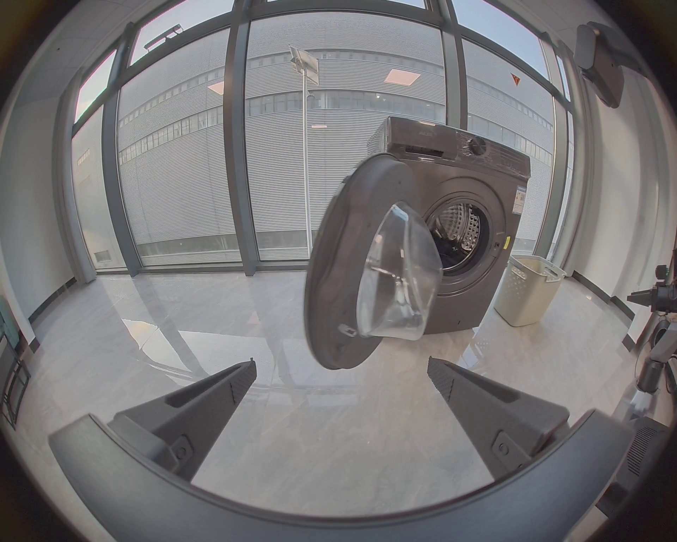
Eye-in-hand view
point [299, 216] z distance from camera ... 1.272 m
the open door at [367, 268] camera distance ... 0.253 m
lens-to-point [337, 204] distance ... 0.203 m
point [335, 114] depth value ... 0.948 m
